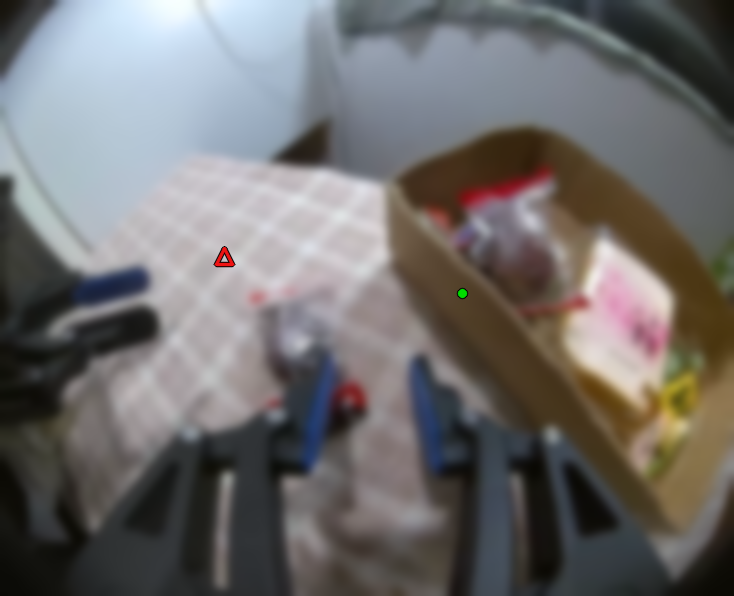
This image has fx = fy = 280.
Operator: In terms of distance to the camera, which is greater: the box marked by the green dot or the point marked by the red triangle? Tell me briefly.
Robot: That's the point marked by the red triangle.
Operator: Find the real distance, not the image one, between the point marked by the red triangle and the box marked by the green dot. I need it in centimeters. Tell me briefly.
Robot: 18.2 centimetres or so.
